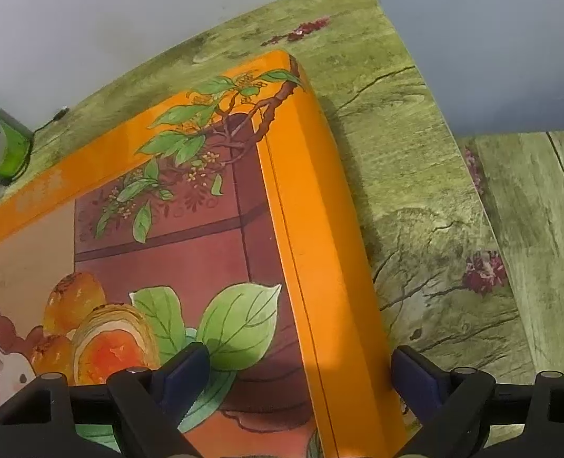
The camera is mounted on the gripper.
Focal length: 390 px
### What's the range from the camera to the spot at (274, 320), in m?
Approximately 0.140m.

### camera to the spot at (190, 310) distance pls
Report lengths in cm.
15.4cm.

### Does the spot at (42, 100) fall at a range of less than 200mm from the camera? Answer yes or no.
no

